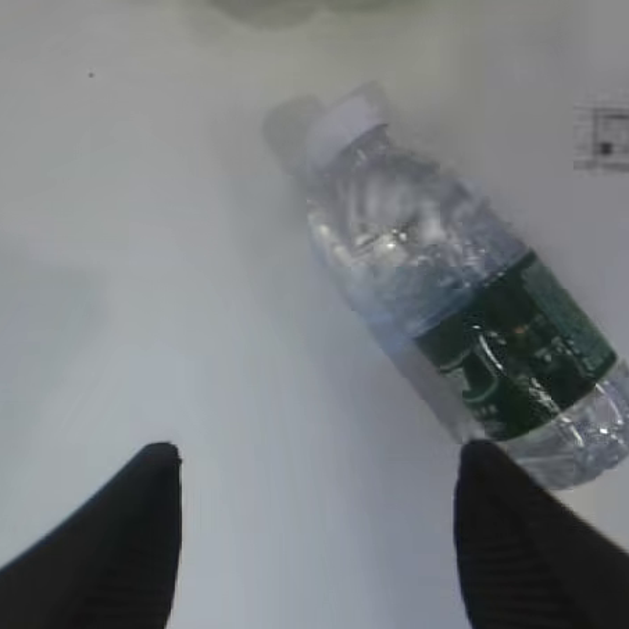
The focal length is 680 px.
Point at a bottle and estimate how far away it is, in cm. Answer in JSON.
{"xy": [467, 292], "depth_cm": 25.5}
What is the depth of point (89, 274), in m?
0.30
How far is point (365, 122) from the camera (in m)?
0.27
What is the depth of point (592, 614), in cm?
7.0
